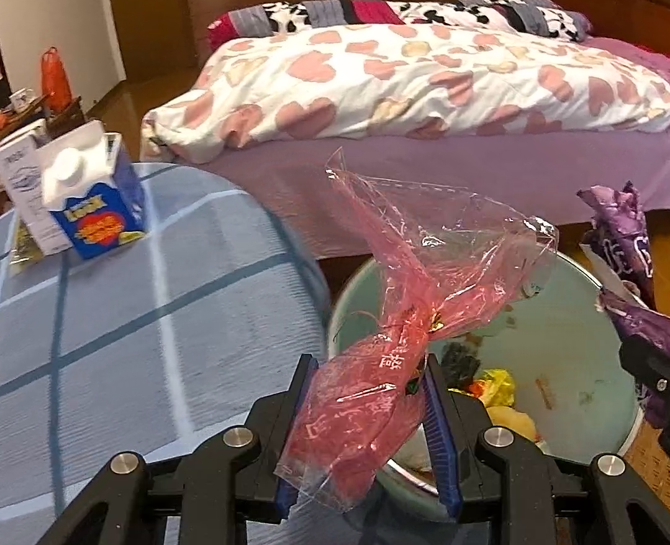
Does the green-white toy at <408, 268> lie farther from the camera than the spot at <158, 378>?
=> not found
Estimate the distance from the camera to the bin at <584, 360>. Answer in m. Number only.
=> 0.263
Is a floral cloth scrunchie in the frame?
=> nope
distance from the spot at <618, 281> to the red wrapper at <398, 360>? Answer in m. Number only.
=> 0.141
Can you tell how far the spot at <268, 414> is from the camera? Answer in m. Number only.
=> 0.087
dist the table at <56, 348> to the spot at <78, 441>? Answer in m. Number only.
=> 0.091
